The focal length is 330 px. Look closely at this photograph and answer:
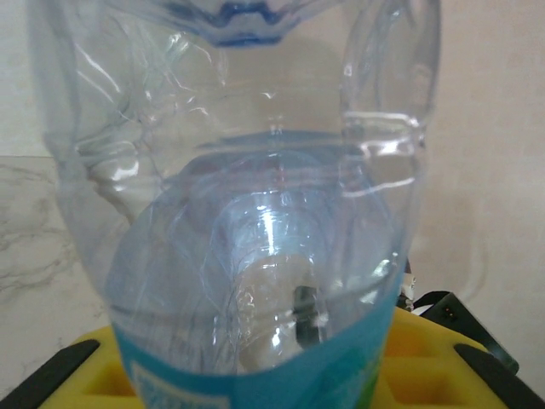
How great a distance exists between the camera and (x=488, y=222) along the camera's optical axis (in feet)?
1.778

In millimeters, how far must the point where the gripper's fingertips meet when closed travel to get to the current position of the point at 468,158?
541

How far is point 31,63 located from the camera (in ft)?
1.629

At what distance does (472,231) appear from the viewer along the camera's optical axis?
0.553 m

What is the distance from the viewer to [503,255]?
546 mm

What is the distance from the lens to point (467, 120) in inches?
19.99

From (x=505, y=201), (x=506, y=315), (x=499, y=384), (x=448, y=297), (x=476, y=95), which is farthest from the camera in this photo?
(x=506, y=315)

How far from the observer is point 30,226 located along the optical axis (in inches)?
20.94

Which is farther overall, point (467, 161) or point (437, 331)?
point (467, 161)

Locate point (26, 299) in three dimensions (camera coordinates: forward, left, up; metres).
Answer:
(0.444, 0.329, -0.130)

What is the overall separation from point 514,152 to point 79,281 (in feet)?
2.311

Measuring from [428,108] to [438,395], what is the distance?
0.571 m

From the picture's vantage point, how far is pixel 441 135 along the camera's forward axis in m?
0.529

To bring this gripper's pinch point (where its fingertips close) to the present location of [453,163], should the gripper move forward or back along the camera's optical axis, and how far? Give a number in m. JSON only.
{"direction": "forward", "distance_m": 0.441}

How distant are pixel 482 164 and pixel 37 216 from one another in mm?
732

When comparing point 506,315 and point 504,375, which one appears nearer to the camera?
point 504,375

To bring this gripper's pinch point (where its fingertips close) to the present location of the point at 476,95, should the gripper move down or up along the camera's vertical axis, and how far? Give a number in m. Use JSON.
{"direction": "up", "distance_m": 0.191}

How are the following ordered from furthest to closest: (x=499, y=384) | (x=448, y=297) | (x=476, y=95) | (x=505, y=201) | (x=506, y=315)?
(x=506, y=315), (x=505, y=201), (x=476, y=95), (x=448, y=297), (x=499, y=384)

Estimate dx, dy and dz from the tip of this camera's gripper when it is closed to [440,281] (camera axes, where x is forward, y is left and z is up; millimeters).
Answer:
(495, -301, -110)

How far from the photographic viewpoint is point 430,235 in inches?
22.72

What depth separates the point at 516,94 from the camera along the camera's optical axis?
47.2 centimetres

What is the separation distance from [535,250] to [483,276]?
0.086 metres

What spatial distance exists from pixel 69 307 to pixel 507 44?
0.723 metres

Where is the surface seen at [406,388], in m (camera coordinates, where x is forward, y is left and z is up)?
(0.059, -0.024, -0.033)

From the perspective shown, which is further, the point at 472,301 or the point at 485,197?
the point at 472,301

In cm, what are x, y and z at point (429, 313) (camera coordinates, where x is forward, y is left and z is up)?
(23.8, -11.4, -7.9)
